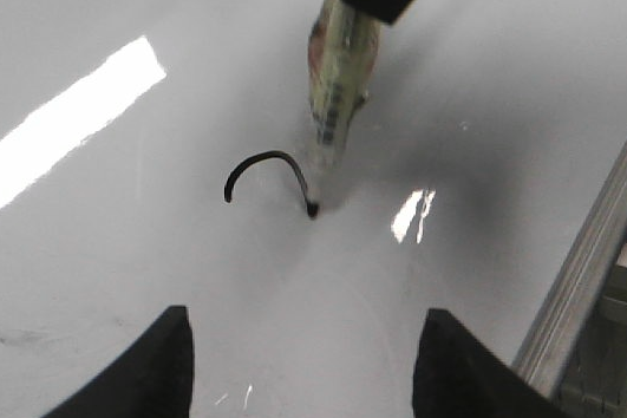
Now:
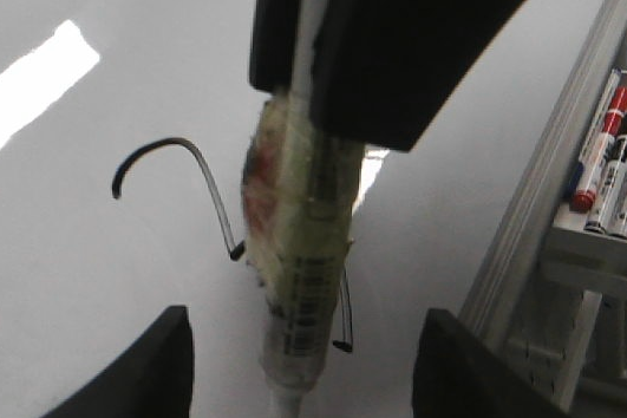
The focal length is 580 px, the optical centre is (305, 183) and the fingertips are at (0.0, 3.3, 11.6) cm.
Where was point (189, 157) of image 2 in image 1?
[288, 169]
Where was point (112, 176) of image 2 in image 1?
[225, 183]
